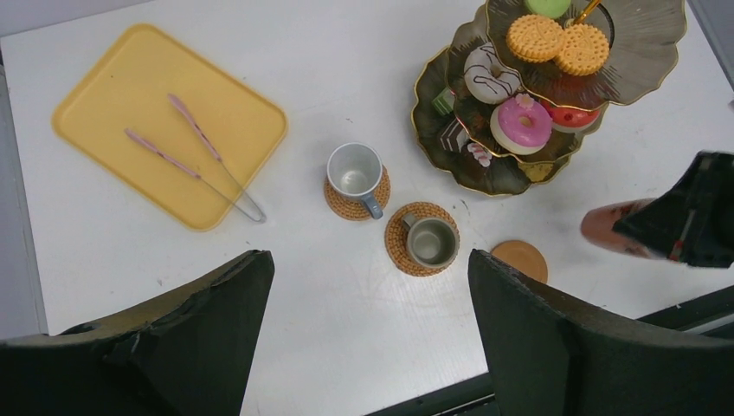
gap between jaw tips and the pink doughnut seen at (521,123) (centimeters)? Leave out the unit.

33.9

